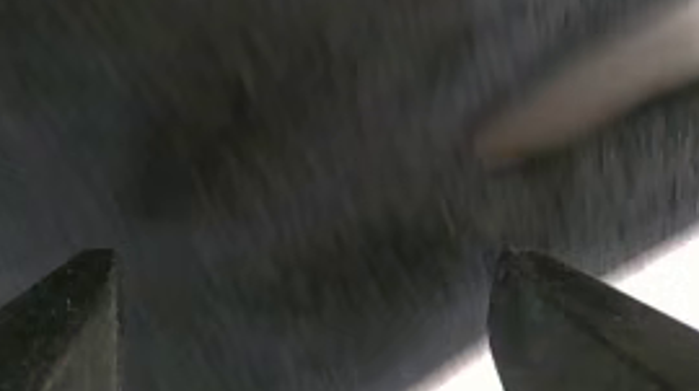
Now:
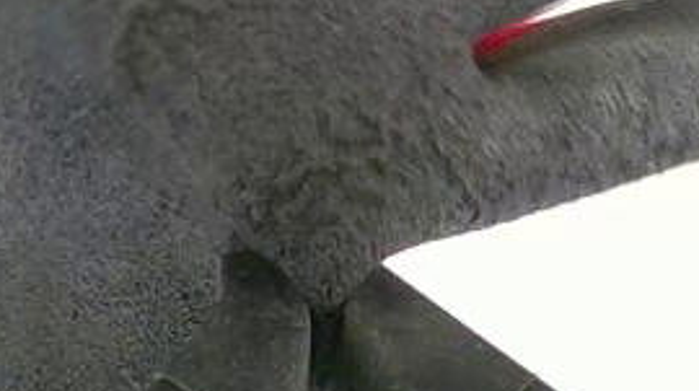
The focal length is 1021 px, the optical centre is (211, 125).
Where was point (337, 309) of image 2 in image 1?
on the gripper
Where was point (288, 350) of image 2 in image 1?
on the gripper
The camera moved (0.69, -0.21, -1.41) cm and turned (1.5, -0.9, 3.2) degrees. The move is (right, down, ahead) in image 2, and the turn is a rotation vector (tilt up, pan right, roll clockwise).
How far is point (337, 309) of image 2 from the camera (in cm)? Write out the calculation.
In image 1: it moves with the camera, so can't triangulate
Estimated depth ≈ 8.9 cm
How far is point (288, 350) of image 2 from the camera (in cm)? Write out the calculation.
In image 1: it moves with the camera, so can't triangulate
Estimated depth ≈ 7.8 cm
